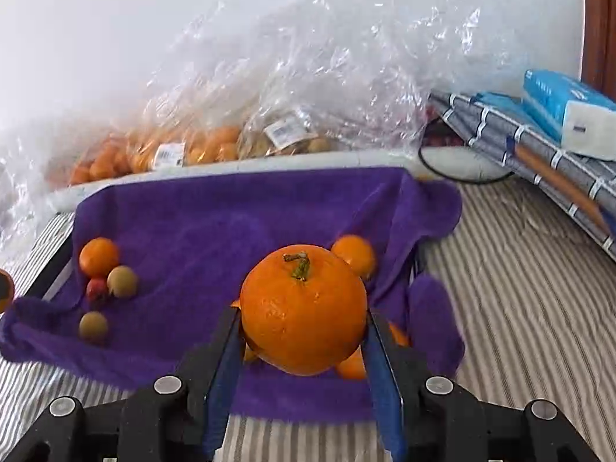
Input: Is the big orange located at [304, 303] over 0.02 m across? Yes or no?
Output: Yes
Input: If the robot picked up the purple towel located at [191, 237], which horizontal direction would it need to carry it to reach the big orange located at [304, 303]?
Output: Right
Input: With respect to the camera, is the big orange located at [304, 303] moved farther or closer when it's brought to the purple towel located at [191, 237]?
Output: Farther
